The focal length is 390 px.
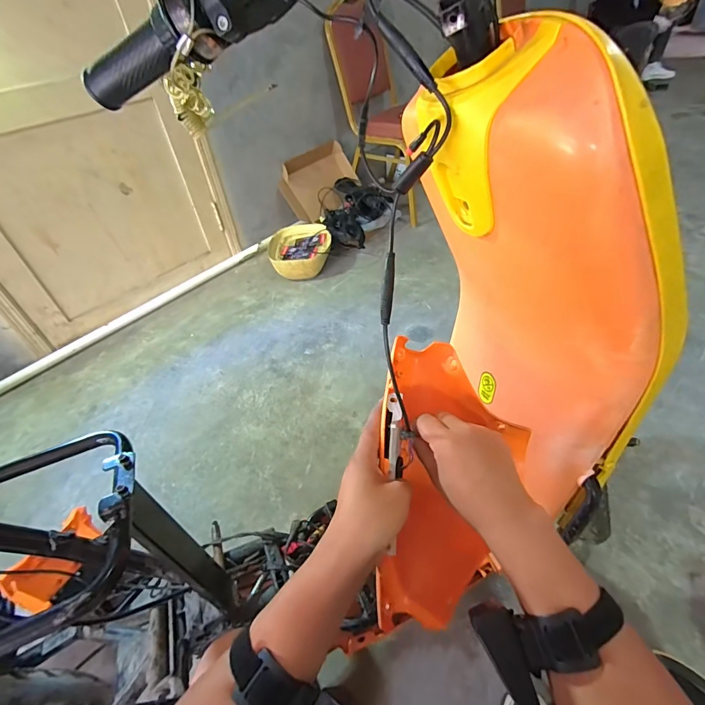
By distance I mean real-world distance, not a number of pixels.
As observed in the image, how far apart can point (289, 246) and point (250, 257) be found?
7.94 inches

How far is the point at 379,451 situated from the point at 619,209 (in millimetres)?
284

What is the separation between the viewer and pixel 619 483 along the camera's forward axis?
36.13 inches

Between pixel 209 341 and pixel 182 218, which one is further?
pixel 182 218

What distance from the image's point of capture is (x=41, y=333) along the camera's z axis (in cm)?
135.9

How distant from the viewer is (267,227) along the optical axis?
6.200ft

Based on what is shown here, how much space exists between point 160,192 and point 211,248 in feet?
0.984

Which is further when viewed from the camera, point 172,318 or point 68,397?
point 172,318

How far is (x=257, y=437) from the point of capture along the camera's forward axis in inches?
43.85

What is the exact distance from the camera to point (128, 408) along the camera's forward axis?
1.242 m

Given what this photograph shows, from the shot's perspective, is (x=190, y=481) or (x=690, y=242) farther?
(x=690, y=242)

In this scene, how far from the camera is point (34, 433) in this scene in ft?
3.920

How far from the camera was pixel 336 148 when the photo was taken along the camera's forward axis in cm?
196.9

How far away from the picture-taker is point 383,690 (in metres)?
0.707

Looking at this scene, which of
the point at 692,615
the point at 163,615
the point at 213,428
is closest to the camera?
the point at 163,615

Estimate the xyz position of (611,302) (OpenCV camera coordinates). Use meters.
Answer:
(0.225, -0.043, 0.337)

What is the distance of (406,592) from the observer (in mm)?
421

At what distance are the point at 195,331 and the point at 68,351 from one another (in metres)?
0.451

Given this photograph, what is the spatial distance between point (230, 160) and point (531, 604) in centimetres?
181.7

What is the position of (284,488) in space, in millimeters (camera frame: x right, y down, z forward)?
(-176, 354, 1008)

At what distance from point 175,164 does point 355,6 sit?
43.50 inches

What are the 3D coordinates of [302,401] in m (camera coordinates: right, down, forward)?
(-0.155, 0.151, 1.204)

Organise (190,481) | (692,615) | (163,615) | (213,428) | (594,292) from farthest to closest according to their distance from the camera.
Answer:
(213,428) → (190,481) → (692,615) → (163,615) → (594,292)
